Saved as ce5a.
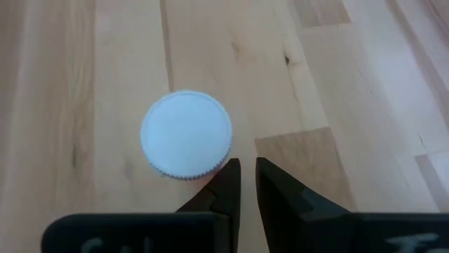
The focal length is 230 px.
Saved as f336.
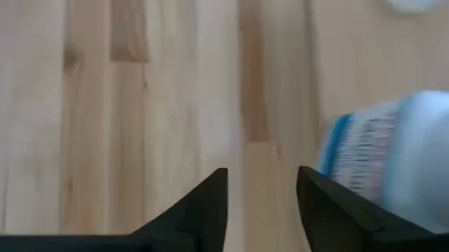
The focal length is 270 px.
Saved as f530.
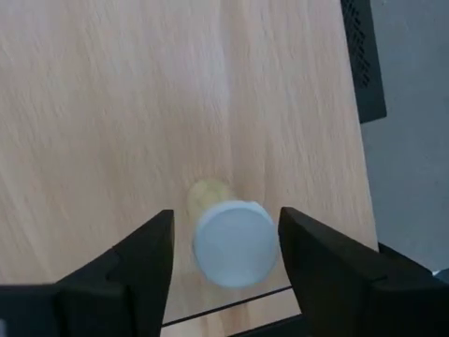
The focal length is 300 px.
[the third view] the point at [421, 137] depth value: 118.0 cm
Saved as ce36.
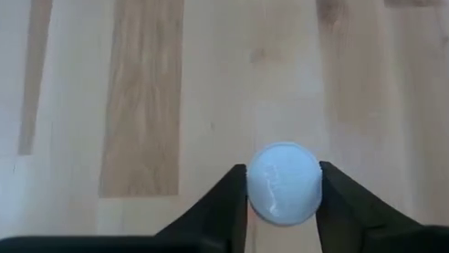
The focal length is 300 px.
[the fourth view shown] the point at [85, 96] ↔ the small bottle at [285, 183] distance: 14.9 cm
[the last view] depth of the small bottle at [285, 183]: 9.4 cm
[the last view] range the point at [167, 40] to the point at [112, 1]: 5.0 cm
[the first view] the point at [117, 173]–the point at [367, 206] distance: 13.4 cm
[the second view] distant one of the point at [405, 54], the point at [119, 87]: the point at [405, 54]
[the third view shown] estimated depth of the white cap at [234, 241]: 9.2 cm
